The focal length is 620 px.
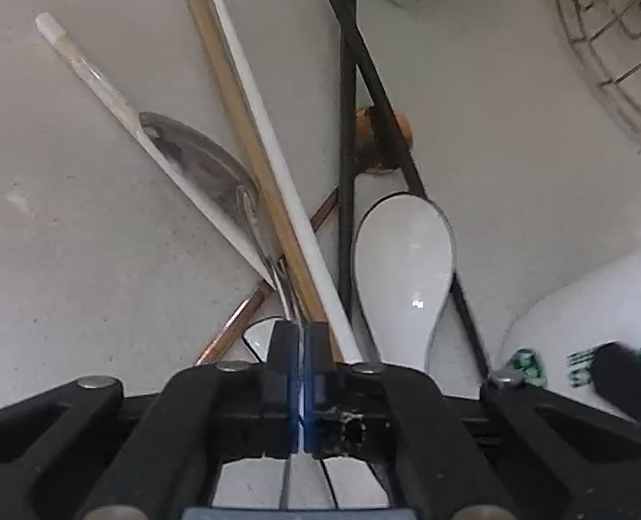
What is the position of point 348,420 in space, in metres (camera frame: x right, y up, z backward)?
(0.005, -0.027, -0.103)

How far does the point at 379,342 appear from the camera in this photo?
242 mm

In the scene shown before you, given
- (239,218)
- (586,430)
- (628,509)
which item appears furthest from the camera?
(239,218)

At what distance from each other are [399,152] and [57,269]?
0.496ft

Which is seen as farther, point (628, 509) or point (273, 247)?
point (273, 247)

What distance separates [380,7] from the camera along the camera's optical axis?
12.40 inches

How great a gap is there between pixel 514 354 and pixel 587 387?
0.05 metres

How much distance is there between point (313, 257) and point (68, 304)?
9.1 centimetres

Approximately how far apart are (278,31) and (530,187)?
0.491 ft

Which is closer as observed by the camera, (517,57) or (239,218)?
(239,218)

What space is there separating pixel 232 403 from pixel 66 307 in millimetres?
127

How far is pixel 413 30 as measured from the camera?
1.045 ft

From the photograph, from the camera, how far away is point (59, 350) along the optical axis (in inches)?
7.86

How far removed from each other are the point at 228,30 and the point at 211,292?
12.3 centimetres

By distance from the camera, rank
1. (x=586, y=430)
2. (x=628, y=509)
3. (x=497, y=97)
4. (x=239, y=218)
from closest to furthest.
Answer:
1. (x=628, y=509)
2. (x=586, y=430)
3. (x=239, y=218)
4. (x=497, y=97)

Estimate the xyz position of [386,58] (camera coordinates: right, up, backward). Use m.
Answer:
(0.034, 0.101, -0.303)

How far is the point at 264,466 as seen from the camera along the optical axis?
213 mm

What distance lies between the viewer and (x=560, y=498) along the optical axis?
0.223 feet

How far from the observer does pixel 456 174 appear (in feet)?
0.96

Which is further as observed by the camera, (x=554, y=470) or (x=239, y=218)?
(x=239, y=218)

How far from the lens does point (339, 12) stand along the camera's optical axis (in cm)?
29.1

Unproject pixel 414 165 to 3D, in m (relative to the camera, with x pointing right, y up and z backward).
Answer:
(0.042, 0.041, -0.274)

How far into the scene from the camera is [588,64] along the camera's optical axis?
0.37 m
